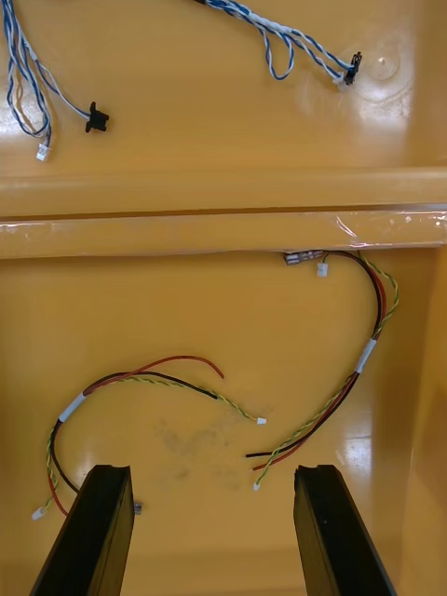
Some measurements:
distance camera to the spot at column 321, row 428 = 25.2 cm
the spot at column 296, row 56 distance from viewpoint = 19.2 cm
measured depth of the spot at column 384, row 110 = 20.1 cm
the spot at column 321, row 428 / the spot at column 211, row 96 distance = 22.0 cm
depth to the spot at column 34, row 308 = 22.1 cm
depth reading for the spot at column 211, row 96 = 19.5 cm
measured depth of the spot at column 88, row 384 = 23.4 cm
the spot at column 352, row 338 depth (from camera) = 23.7 cm
